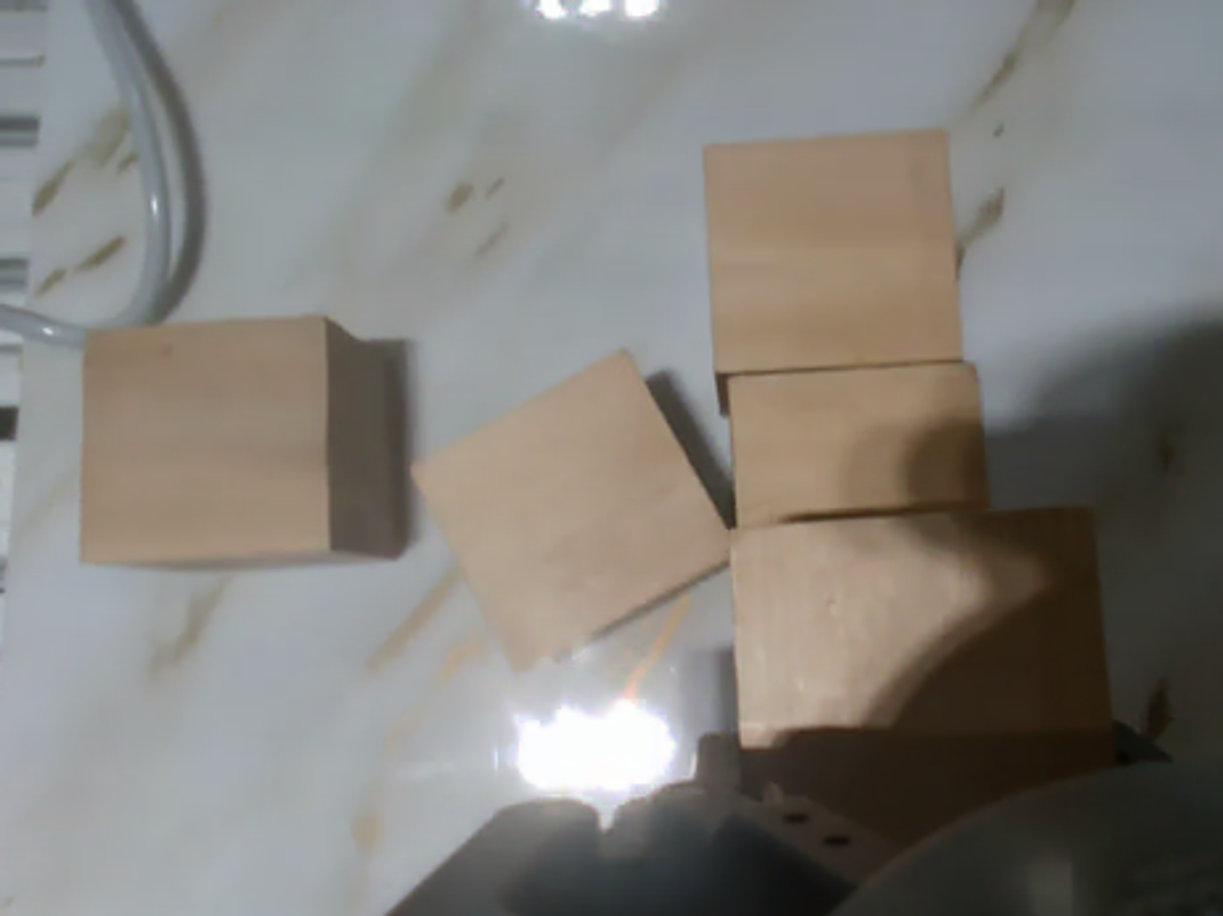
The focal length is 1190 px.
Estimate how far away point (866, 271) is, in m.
0.292
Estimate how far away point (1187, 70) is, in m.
0.356
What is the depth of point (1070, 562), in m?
0.185
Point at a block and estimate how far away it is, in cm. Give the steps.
Pixel: (567, 501)
Edge pixels: (465, 573), (684, 450)
Apparent span = √((684 − 465)² + (573 − 450)²) = 251 px
True span ≈ 6.0 cm
Distance from the camera = focal length × true span / apparent span = 1190 × 6.0 / 251 = 28.4 cm
